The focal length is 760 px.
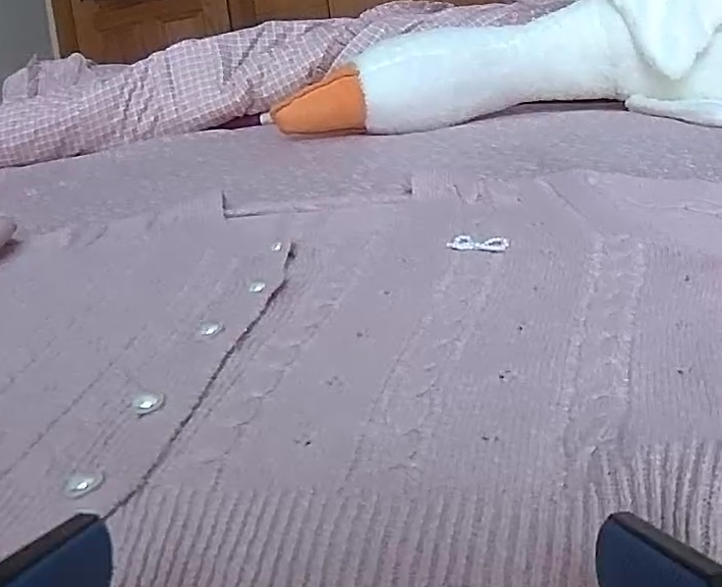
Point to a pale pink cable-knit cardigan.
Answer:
[392, 380]

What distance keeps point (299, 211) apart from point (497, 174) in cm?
16.8

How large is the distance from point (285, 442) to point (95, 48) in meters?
3.79

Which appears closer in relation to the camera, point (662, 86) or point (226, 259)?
point (226, 259)

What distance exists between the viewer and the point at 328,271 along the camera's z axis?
1.413ft

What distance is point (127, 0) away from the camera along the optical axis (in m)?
3.45

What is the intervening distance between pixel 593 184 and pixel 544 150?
205 millimetres

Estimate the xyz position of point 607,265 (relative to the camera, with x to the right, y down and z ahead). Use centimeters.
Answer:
(12.8, -1.6, 38.2)

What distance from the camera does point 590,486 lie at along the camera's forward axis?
211 millimetres

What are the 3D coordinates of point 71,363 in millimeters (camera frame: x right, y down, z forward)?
(-140, 33, 349)

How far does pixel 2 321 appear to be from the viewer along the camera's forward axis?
1.390 feet

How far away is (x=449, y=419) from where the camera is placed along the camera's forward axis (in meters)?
0.26

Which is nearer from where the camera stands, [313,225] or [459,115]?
[313,225]

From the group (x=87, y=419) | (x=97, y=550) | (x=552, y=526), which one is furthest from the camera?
(x=87, y=419)

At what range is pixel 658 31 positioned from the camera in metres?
0.84

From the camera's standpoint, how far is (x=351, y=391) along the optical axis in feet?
0.96

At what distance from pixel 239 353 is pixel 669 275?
0.21m

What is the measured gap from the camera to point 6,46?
3.12m
